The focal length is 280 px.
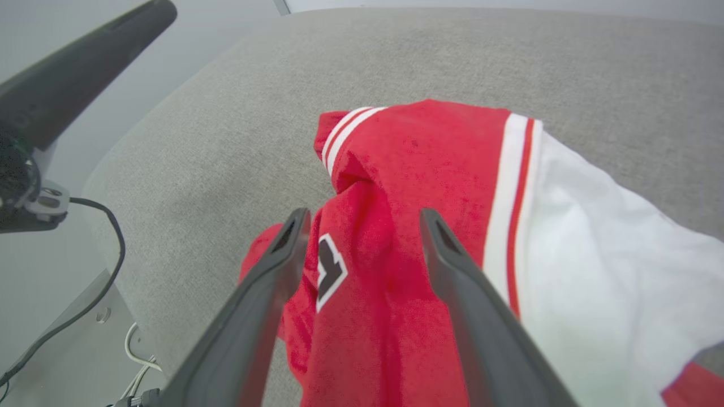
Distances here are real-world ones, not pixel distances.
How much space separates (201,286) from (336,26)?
1.267 ft

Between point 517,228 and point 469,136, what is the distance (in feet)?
0.16

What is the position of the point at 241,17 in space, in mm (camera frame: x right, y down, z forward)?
(-308, -473, 703)

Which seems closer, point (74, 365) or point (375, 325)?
point (375, 325)

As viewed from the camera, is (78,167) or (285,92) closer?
(285,92)

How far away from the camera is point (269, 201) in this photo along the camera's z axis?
0.747ft

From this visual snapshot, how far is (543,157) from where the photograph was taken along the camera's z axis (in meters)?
0.13

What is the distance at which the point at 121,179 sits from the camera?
13.59 inches

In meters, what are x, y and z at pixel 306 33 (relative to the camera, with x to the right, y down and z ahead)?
(-0.081, -0.254, 0.417)

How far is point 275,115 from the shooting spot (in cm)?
29.2

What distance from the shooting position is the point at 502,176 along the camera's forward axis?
0.397 ft

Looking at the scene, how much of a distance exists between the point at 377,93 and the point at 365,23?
7.37 inches

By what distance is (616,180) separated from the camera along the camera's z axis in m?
0.15

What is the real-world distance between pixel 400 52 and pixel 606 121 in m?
0.20

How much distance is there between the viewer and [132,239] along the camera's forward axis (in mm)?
274

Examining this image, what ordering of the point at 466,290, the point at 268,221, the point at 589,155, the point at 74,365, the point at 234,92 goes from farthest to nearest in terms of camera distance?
the point at 74,365
the point at 234,92
the point at 268,221
the point at 589,155
the point at 466,290

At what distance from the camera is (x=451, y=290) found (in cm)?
7.4

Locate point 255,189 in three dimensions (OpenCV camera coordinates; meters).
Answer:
(-0.091, -0.010, 0.241)

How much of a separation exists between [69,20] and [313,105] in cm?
56.6

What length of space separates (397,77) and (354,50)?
3.88 inches

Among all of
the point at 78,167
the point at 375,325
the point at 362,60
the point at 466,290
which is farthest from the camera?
the point at 78,167

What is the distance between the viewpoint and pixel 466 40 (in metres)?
0.28

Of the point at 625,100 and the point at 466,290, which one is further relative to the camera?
the point at 625,100
